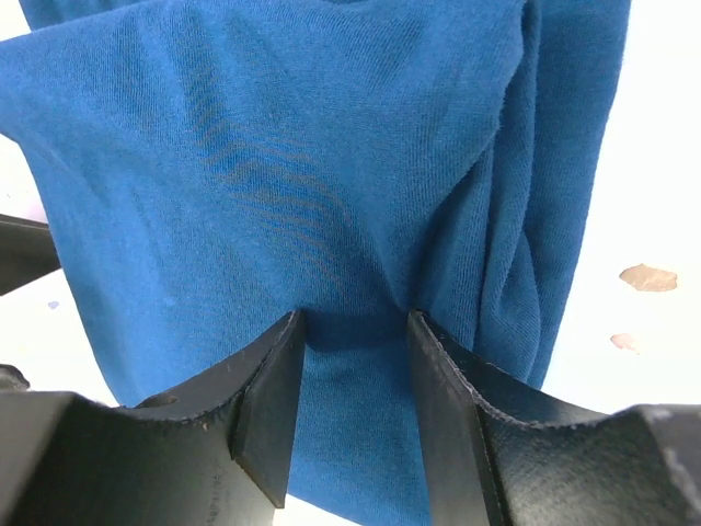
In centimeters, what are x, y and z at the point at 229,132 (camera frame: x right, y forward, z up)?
(-3.8, 12.7, 4.1)

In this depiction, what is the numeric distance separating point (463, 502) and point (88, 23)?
16.5cm

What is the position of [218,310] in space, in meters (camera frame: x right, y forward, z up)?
(-0.050, 0.152, -0.014)

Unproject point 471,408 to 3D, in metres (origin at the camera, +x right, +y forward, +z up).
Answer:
(0.018, 0.069, -0.022)

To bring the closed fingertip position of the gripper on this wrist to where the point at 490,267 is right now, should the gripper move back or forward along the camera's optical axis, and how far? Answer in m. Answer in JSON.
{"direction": "back", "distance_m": 0.036}

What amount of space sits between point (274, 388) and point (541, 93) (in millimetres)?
98

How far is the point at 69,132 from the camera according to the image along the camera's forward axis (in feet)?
0.47

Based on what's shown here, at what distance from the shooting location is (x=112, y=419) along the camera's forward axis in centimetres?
4.1

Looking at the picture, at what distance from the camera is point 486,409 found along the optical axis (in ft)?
0.22

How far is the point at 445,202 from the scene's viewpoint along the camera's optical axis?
0.11 m

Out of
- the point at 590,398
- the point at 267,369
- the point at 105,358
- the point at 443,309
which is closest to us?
the point at 267,369

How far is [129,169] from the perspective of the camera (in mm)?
147

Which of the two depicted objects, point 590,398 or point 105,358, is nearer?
point 590,398

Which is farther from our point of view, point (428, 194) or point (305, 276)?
point (305, 276)

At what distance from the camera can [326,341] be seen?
142 millimetres

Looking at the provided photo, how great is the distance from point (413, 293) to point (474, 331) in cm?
2.1

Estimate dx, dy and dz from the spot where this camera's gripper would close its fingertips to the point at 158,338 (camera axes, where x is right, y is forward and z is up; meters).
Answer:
(-0.080, 0.023, -0.010)

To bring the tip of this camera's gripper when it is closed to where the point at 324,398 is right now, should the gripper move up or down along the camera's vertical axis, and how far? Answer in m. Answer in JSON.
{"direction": "down", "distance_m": 0.026}

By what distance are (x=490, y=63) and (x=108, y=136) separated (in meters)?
0.12

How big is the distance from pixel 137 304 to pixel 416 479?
125 millimetres

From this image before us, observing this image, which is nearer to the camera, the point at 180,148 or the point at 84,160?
the point at 180,148

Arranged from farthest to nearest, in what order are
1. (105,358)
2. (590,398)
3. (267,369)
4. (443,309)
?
(105,358), (590,398), (443,309), (267,369)

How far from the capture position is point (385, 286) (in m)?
0.13

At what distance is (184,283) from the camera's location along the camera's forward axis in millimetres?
155

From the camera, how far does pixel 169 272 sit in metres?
0.16

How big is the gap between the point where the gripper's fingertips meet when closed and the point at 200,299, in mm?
56
